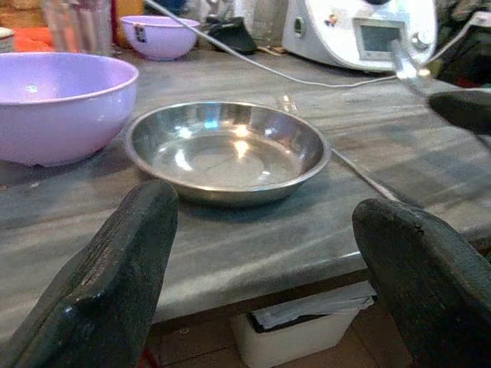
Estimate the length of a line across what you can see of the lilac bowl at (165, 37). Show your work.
Actual size: about 12.2 cm
Edges: (126, 37), (196, 37)
Size in pixels = 196 - 126 = 70 px
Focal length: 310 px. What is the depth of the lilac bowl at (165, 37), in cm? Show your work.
Distance from the camera = focal length * actual size / size in pixels = 310 * 12.2 / 70 = 54.0 cm
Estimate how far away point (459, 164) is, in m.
0.304
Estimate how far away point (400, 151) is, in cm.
31.9
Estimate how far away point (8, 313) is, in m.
0.139
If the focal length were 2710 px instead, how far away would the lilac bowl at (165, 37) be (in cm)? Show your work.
Distance from the camera = focal length * actual size / size in pixels = 2710 * 12.2 / 70 = 472.3 cm
